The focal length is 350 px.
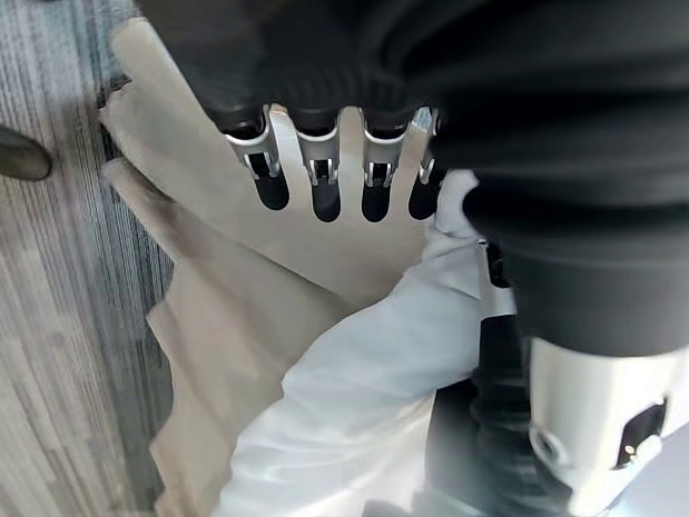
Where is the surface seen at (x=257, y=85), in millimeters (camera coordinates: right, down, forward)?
(-18, -35, 74)

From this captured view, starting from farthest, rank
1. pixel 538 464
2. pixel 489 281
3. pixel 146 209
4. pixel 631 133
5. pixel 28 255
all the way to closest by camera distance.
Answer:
pixel 28 255 > pixel 146 209 > pixel 489 281 > pixel 538 464 > pixel 631 133

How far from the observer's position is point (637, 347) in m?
0.061

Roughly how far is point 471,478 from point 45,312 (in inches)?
34.91

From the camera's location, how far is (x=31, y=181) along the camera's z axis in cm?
60.3

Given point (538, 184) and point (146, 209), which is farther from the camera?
point (146, 209)

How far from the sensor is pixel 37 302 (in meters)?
0.705

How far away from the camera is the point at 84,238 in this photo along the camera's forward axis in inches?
26.82

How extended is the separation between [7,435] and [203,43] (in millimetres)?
1178

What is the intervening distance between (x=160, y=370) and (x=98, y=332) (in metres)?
0.192

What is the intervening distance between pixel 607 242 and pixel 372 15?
0.159ft

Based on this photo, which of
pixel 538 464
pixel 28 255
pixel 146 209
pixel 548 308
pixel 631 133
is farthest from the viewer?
pixel 28 255

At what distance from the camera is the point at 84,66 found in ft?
1.826

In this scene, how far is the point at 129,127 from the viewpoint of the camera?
468 mm

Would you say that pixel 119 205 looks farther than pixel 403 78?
Yes

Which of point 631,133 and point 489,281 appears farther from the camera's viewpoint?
point 489,281

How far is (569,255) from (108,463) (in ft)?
4.378

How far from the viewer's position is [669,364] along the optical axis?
0.208 ft

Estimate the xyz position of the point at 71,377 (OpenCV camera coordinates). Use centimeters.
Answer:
(-64.0, 28.1, 81.6)

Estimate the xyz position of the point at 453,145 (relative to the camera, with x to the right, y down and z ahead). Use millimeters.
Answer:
(19, -20, 62)

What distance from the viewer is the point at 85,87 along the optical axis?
1.868ft

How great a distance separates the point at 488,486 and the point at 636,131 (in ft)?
0.431

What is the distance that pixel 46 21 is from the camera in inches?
20.19
